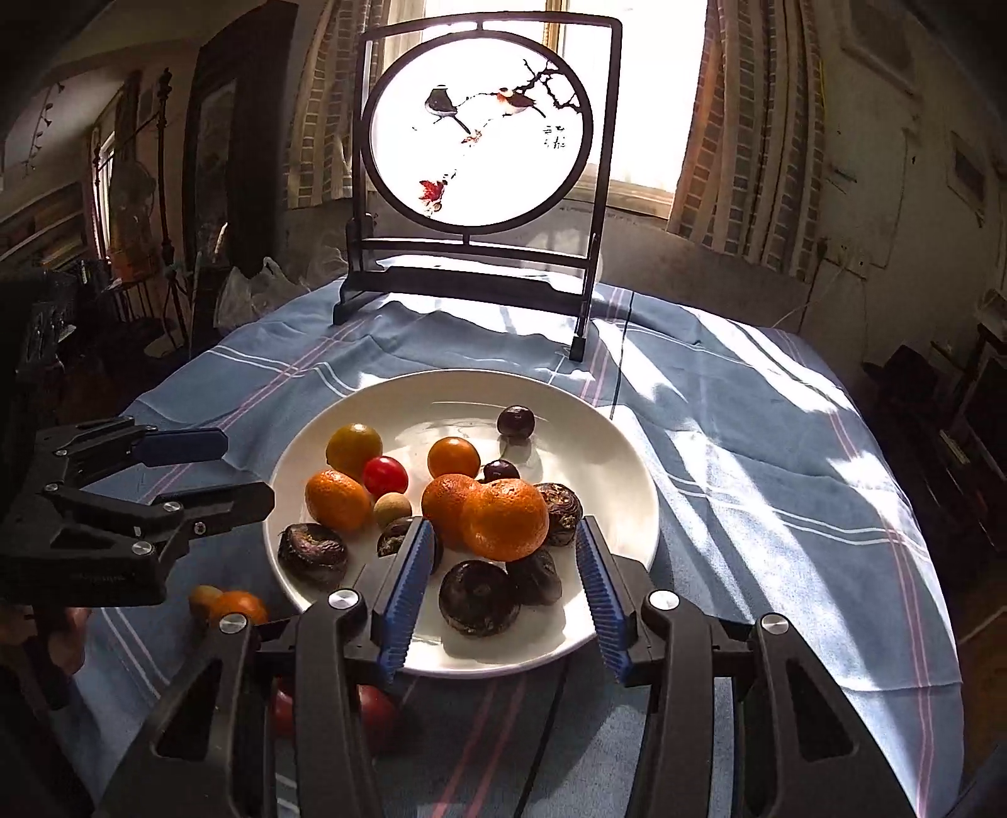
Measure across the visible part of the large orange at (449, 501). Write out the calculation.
Actual size ≈ 3.9 cm
Edge pixels: (438, 536), (458, 474)
Size in the image = √((458 - 438)² + (536 - 474)²) = 65 px
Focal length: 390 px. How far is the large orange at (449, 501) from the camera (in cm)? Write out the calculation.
Distance = focal length × actual size / size in the image = 390 × 3.9 / 65 = 23.4 cm
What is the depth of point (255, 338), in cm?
43.8
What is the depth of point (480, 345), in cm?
47.5
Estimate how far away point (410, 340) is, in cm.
46.7
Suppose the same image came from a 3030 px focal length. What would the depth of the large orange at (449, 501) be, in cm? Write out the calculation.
Distance = focal length × actual size / size in the image = 3030 × 3.9 / 65 = 181.8 cm
